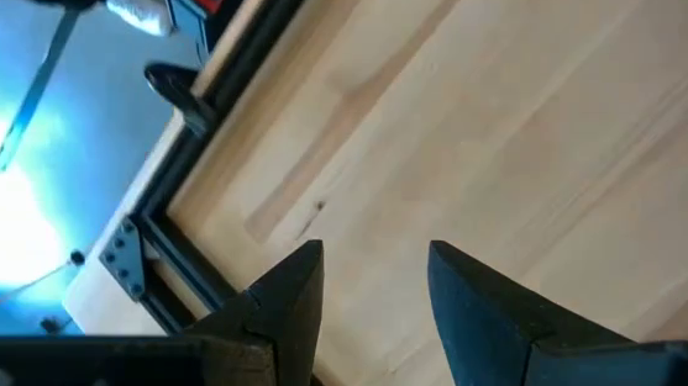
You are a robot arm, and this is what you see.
[request] what depth is the surface at (371, 148) at
A: 547 millimeters
B: 303 millimeters
C: 168 millimeters
D: 986 millimeters
[reply] B
[request] How far is the surface at (10, 152) from where the picture was taken?
A: 680 millimeters
B: 1829 millimeters
C: 1115 millimeters
[reply] B
[request] Which object has the greater depth, the surface at (404, 190) or the surface at (83, 80)?
A: the surface at (404, 190)
B: the surface at (83, 80)
[reply] B
